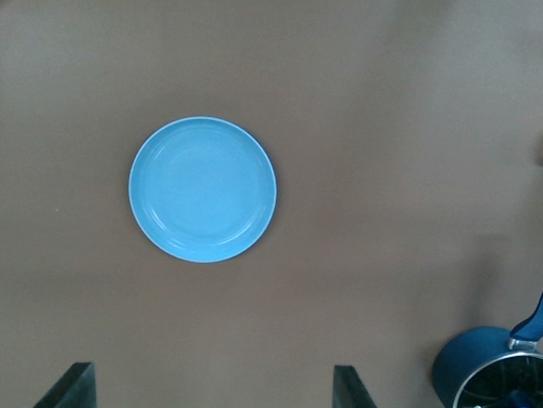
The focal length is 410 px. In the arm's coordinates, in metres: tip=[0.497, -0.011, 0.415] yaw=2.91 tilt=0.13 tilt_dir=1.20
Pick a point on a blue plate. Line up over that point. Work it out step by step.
Blue plate: pixel (202, 181)
Going straight down, the gripper lands at: (239, 197)
Error right in the image ≈ -0.052 m
Error up in the image ≈ 0.024 m
Image right, in the arm's axes = (cos(yaw), sin(yaw)) = (cos(2.91), sin(2.91)) = (-0.973, 0.230)
Image up, in the arm's axes = (-sin(yaw), cos(yaw)) = (-0.230, -0.973)
Move = error right · image right + error up · image up = -0.052 · (-0.973, 0.230) + 0.024 · (-0.230, -0.973) = (0.045, -0.035) m
New position = tip + move = (0.497, -0.011) + (0.045, -0.035) = (0.542, -0.046) m
Distance to move = √(0.045² + (-0.035)²) = 0.057 m
Lined up before the move (within 0.02 m)? 0.057 ≥ 0.02, so no
